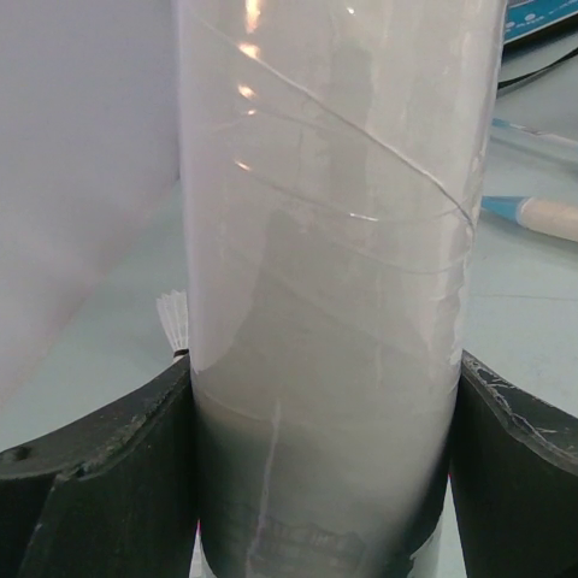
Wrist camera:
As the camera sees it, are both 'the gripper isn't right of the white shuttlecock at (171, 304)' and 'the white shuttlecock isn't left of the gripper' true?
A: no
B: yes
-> A
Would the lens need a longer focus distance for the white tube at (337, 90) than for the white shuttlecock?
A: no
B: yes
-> A
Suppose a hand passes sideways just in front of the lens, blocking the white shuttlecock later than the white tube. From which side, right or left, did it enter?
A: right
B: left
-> A
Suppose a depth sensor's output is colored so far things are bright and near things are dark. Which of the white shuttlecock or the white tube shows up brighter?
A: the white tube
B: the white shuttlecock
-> B
